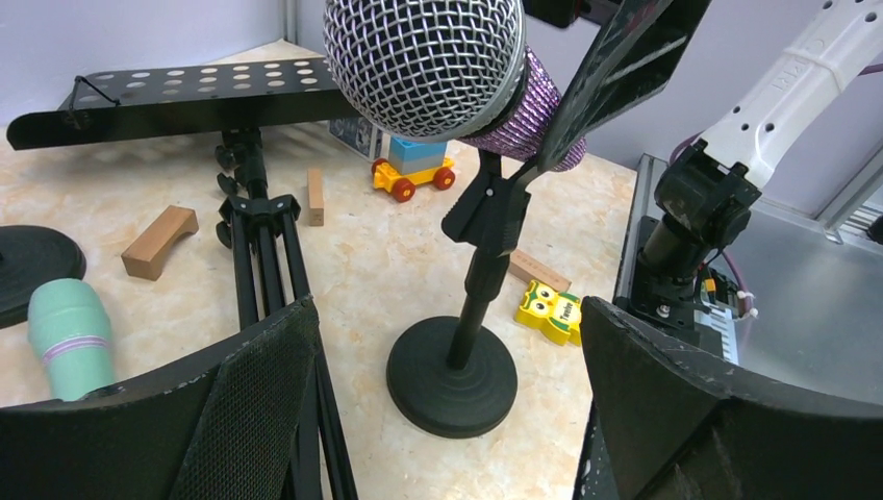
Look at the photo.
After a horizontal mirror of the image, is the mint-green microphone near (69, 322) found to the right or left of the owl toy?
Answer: right
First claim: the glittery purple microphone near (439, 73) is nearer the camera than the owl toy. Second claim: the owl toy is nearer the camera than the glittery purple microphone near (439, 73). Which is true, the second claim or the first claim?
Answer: the first claim
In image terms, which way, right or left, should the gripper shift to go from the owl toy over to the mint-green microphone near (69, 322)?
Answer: left
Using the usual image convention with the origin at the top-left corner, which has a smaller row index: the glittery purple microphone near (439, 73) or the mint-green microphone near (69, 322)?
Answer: the glittery purple microphone
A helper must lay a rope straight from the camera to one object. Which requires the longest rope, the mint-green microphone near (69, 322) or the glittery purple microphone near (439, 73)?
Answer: the mint-green microphone
